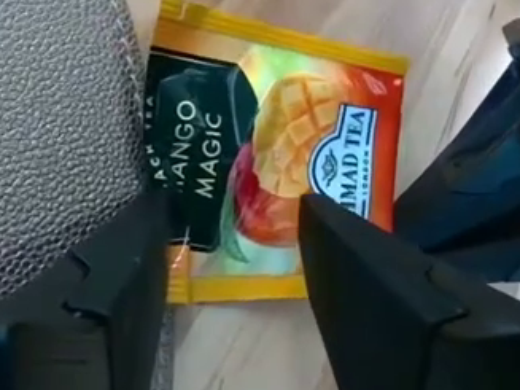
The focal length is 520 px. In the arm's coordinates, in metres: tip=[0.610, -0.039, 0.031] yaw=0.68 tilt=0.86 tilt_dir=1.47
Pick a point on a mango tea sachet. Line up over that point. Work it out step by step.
Mango tea sachet: pixel (275, 167)
Spot straight below the gripper: (238, 218)
Offset right in the picture: about 0.009 m
Offset up in the picture: about 0.011 m
Picture right, in the arm's axes = (cos(yaw), sin(yaw)) = (cos(0.68), sin(0.68)) = (0.778, 0.629)
Picture up, in the arm's axes = (-sin(yaw), cos(yaw)) = (-0.629, 0.778)
Move = offset right * picture right + offset up * picture up = 0.009 * (0.778, 0.629) + 0.011 * (-0.629, 0.778) = (0.000, 0.014) m
Target = tip + move = (0.610, -0.039) + (0.000, 0.014) = (0.610, -0.025) m
Length of the move = sqrt(0.000^2 + 0.014^2) = 0.014 m
Lined up already (within 0.02 m)? 0.014 < 0.02, so yes
